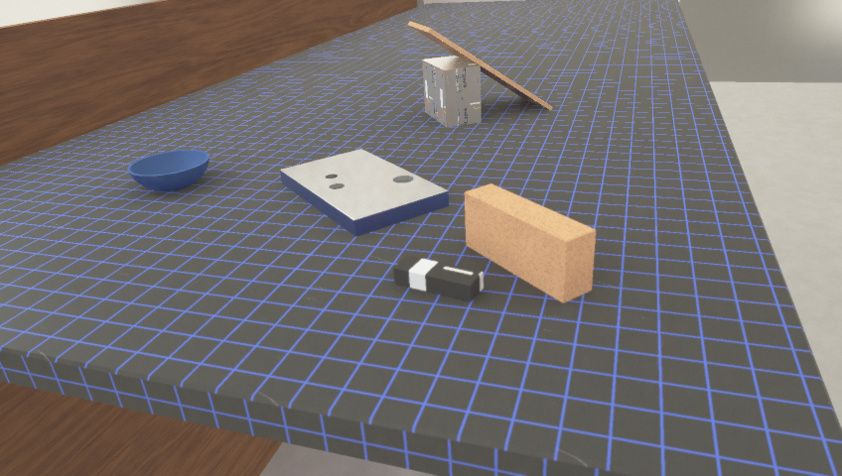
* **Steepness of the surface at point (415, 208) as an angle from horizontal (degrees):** 90
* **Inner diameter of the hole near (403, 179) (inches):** 0.8
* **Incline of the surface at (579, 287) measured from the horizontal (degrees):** 90
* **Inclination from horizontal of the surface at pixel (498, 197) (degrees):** 0
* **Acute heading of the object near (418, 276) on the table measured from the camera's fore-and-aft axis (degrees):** 59
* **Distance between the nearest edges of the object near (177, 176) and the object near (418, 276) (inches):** 11.1
